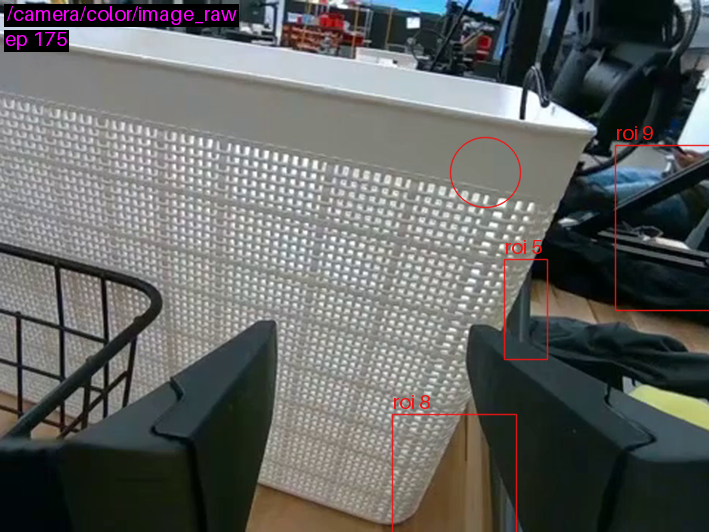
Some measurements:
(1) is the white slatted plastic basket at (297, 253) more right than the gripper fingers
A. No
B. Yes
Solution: A
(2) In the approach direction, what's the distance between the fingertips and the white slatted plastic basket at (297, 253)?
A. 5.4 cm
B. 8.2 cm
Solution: B
